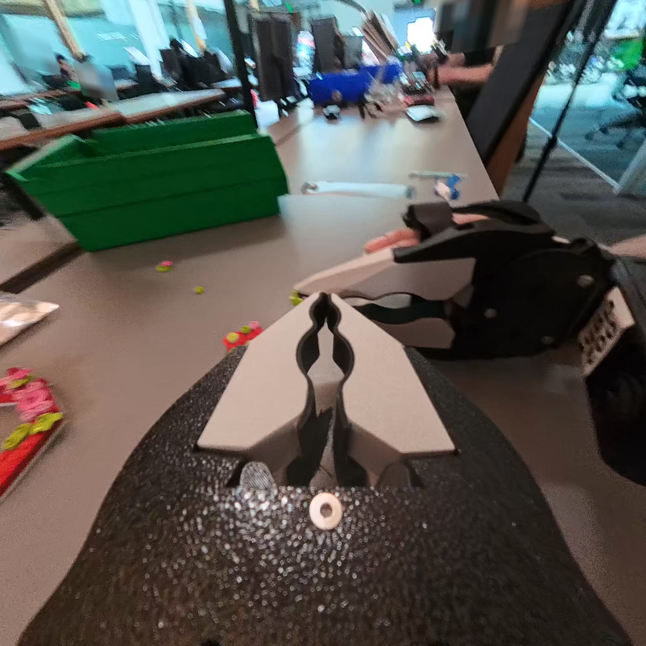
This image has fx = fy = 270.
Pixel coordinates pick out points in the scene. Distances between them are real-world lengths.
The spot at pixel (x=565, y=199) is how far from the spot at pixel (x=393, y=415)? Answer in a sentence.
It's about 301.8 cm.
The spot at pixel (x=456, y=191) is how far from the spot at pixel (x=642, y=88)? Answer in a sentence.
It's about 491.8 cm.
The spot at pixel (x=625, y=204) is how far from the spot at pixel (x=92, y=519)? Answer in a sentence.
It's about 320.7 cm.
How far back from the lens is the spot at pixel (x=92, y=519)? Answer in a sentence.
The depth is 14.7 cm.
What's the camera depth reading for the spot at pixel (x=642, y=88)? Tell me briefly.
308.7 cm from the camera.
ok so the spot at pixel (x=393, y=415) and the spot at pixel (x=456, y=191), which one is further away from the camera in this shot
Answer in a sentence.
I think the spot at pixel (x=456, y=191).
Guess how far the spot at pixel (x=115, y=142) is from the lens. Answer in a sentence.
I'd say 43.3 cm.
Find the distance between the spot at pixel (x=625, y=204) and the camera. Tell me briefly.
Roughly 203.3 cm from the viewpoint.
